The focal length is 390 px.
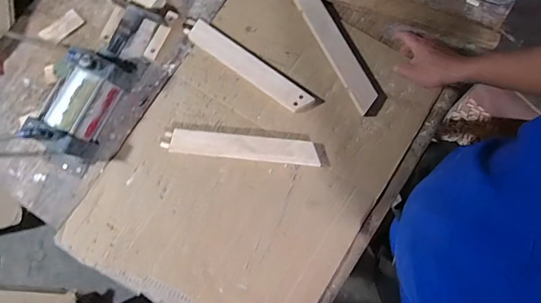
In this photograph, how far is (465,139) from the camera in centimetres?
143.9

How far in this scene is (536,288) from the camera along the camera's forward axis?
242 mm

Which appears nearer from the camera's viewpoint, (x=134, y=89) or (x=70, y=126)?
(x=70, y=126)

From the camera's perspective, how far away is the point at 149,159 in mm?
801

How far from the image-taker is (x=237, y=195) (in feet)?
2.56

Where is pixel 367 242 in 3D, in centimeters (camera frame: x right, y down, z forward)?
(18.8, 17.7, 75.6)

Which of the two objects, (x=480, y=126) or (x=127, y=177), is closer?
(x=127, y=177)

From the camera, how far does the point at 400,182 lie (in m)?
0.76

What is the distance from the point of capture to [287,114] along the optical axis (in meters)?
0.79

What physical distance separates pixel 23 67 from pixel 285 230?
0.66 m

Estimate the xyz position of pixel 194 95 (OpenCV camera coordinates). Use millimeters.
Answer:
(-154, -114, 817)

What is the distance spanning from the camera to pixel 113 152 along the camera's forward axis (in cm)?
82.6

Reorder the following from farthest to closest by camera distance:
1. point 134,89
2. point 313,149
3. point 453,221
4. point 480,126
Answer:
point 480,126 → point 134,89 → point 313,149 → point 453,221

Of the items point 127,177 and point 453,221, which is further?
point 127,177

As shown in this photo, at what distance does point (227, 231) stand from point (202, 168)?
131 millimetres

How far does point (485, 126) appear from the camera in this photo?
4.614ft

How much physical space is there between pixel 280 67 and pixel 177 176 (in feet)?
0.97

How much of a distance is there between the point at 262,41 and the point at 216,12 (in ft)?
0.42

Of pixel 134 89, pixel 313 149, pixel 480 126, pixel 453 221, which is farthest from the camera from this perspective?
pixel 480 126

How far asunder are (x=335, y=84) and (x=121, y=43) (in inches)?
17.06

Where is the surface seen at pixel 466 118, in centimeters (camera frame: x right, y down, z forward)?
(73.7, -12.4, 141.8)

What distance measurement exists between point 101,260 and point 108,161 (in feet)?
0.62

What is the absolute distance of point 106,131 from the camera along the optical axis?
2.703ft
